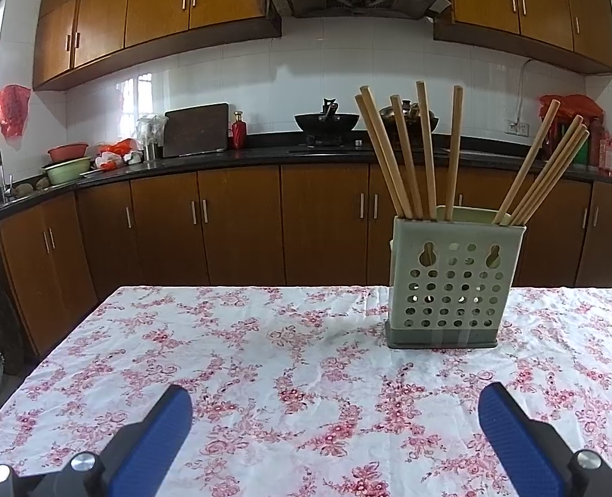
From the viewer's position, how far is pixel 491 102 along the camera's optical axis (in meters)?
1.75

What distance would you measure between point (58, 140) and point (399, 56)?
2.31m

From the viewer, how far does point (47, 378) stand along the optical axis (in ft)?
0.97

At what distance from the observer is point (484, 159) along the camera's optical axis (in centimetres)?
138.3

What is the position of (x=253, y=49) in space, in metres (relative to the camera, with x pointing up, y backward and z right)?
(1.182, -1.805, -0.329)

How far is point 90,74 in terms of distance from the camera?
5.769ft

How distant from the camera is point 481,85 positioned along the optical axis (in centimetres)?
172.7

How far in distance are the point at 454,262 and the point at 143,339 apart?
0.36m

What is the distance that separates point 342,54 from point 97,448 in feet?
6.72

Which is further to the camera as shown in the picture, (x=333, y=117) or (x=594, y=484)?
(x=333, y=117)

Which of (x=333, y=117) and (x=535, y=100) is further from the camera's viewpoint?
(x=535, y=100)

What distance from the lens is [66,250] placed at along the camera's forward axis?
150.8 centimetres

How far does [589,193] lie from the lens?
1.31 m

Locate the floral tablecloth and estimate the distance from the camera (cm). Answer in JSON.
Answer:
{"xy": [282, 433], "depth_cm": 24.5}

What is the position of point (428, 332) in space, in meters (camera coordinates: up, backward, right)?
(-0.086, -0.340, 0.128)

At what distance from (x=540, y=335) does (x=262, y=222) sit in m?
1.30

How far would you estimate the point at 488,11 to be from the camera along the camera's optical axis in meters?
1.28

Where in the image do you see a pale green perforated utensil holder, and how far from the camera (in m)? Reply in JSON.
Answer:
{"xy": [447, 285], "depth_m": 0.323}

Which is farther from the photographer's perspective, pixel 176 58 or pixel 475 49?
pixel 176 58
